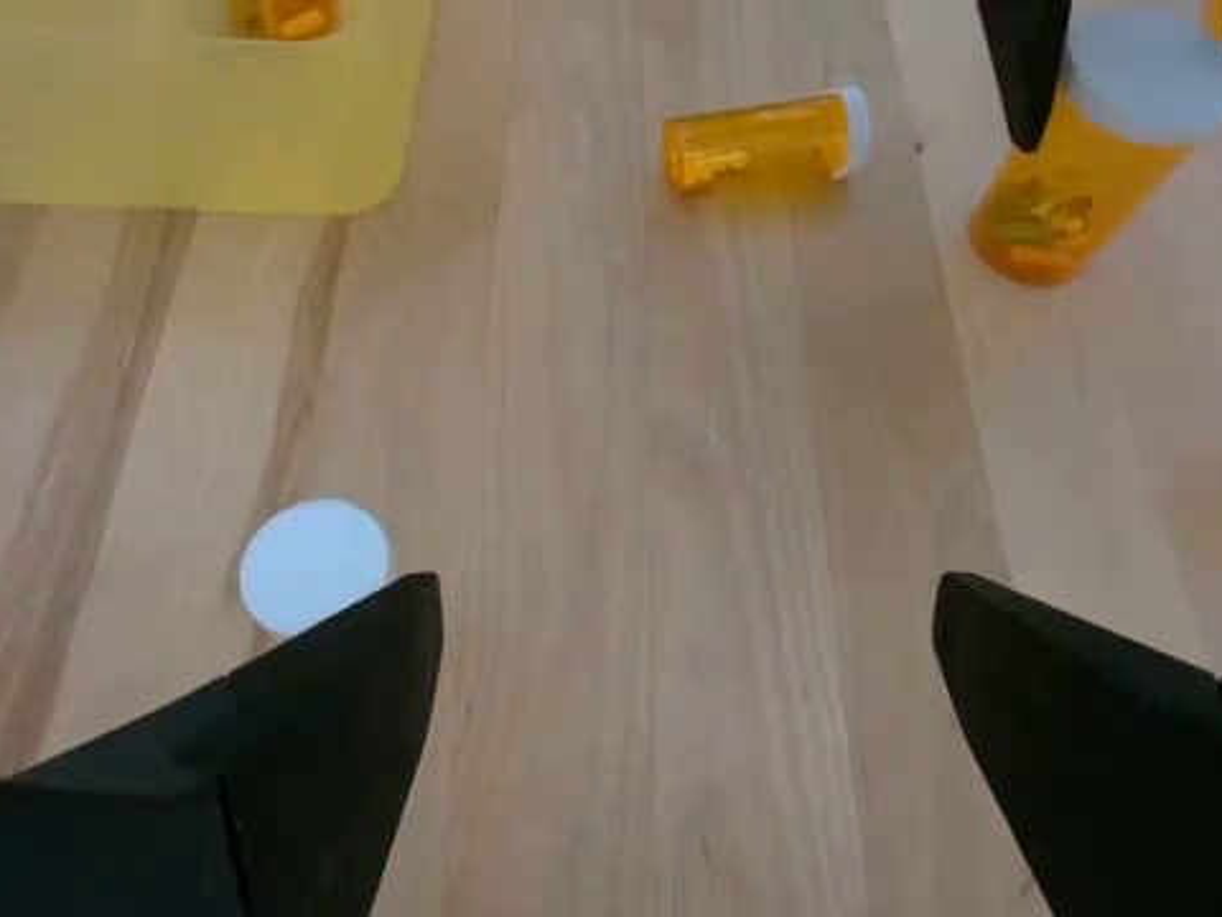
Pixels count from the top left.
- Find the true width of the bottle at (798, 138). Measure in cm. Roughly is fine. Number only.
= 2
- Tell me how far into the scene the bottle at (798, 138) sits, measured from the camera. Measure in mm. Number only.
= 259
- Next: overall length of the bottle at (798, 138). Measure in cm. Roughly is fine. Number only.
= 6
